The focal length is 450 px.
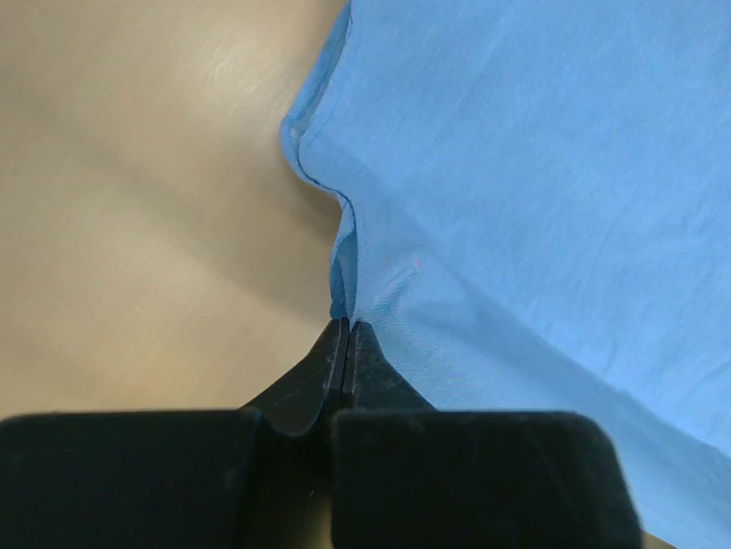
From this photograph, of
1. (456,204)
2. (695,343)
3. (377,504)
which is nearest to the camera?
(377,504)

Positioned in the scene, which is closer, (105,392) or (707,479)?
(105,392)

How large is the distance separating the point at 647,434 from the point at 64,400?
35.1cm

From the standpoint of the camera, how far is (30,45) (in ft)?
0.617

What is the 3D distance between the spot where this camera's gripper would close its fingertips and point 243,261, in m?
0.101

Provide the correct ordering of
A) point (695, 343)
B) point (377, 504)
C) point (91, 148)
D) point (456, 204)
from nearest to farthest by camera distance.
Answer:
point (377, 504) → point (91, 148) → point (456, 204) → point (695, 343)

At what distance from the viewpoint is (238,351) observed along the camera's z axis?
23.7 centimetres

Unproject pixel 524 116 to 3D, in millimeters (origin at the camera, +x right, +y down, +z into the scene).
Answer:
(82, -86, 233)

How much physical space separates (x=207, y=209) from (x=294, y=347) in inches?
3.32

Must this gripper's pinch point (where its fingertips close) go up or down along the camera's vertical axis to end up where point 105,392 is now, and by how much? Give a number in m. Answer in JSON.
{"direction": "down", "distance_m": 0.041}

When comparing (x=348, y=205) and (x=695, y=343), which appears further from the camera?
(x=695, y=343)

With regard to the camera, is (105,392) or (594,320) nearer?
(105,392)

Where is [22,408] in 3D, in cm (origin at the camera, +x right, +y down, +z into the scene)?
(-17.3, 6.4, 22.0)

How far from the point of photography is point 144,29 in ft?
0.639

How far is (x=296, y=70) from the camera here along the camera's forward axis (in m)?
0.213

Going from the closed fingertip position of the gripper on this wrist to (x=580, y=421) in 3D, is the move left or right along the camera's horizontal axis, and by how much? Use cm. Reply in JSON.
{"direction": "right", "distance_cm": 2.2}

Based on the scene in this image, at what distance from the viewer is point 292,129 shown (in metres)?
0.216

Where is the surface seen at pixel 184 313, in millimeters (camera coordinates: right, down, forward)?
(-94, 17, 227)

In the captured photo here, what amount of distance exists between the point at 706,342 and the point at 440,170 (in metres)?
0.217

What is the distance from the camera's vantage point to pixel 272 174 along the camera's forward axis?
22.2 cm

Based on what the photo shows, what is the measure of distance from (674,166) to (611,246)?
0.060 metres

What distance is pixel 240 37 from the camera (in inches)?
8.00

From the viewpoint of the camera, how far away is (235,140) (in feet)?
0.703

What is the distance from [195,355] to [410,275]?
0.391ft

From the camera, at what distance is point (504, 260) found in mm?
251

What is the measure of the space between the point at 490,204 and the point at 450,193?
0.93 inches

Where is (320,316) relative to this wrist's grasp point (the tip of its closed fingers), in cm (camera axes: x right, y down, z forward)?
(-2.0, 0.3, 9.3)
